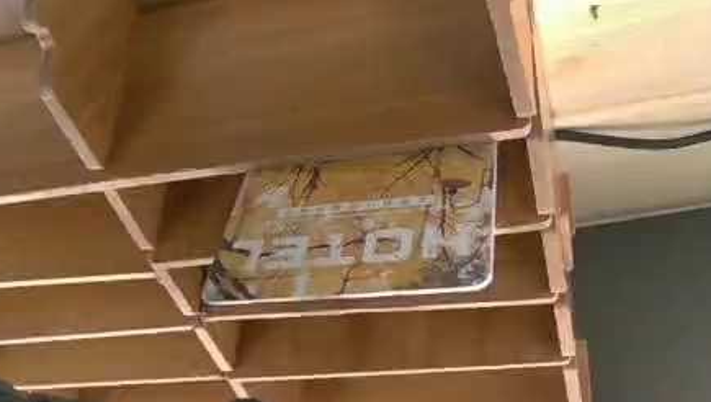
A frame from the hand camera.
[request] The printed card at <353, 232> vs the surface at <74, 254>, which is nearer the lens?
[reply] Out of the printed card at <353, 232> and the surface at <74, 254>, closest to the camera is the printed card at <353, 232>.
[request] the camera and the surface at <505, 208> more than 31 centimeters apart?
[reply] nope
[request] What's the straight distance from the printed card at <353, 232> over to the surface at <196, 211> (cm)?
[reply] The estimated distance from the surface at <196, 211> to the printed card at <353, 232> is 7.2 centimeters.
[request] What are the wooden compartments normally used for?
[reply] They are normally used for storing and sorting flat things such as papers.
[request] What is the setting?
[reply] It's a wooden shelf unit divided into many flat compartments.
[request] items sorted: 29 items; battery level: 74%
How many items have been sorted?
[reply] 29 items have been sorted.
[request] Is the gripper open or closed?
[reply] I can't tell, because the gripper's fingers aren't clearly visible in this photo.
